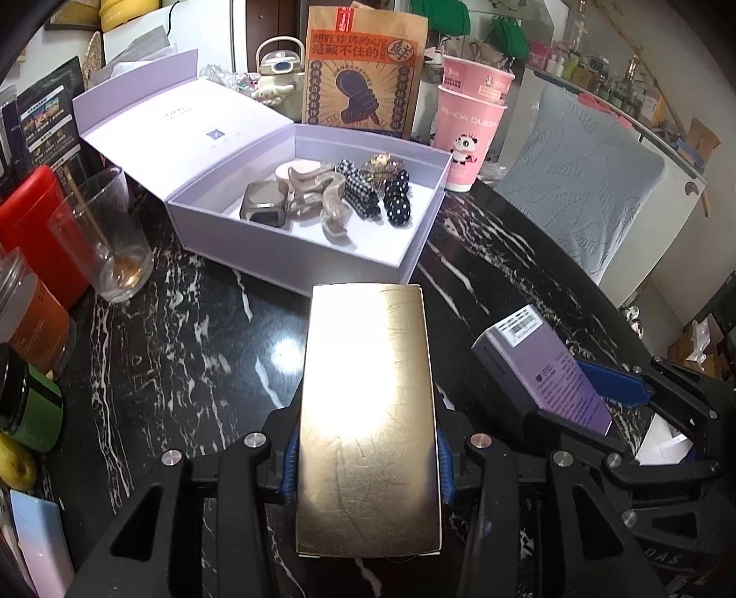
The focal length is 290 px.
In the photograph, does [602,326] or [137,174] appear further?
[602,326]

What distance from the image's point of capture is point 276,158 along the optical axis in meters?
0.335

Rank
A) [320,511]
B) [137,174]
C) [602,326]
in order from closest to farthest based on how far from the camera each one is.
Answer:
[320,511], [137,174], [602,326]

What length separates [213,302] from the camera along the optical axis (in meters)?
0.212

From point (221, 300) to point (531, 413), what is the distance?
22.6cm

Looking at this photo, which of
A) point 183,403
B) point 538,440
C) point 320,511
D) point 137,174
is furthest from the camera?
point 137,174

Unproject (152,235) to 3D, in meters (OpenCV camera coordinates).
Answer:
(-0.253, -0.078, 0.263)

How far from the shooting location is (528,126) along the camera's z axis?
48.69 inches

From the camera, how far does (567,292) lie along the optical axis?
253 millimetres

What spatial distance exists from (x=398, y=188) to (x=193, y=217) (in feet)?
0.667

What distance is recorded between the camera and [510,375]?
0.384 feet

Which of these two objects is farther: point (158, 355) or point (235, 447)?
point (158, 355)

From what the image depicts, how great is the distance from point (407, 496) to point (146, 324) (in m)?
0.237

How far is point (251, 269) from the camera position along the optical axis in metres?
0.227

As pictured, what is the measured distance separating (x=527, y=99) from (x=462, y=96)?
1530 mm

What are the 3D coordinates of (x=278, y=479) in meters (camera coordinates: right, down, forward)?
(-0.025, 0.049, 0.065)

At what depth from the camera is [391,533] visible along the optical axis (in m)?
0.064

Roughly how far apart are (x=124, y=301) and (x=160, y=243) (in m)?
0.082

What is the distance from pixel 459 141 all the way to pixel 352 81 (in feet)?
0.527

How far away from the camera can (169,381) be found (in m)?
0.164

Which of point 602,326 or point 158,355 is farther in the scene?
point 602,326

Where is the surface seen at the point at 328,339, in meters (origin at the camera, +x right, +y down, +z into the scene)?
(-0.014, 0.014, 0.099)

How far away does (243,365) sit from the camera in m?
0.180
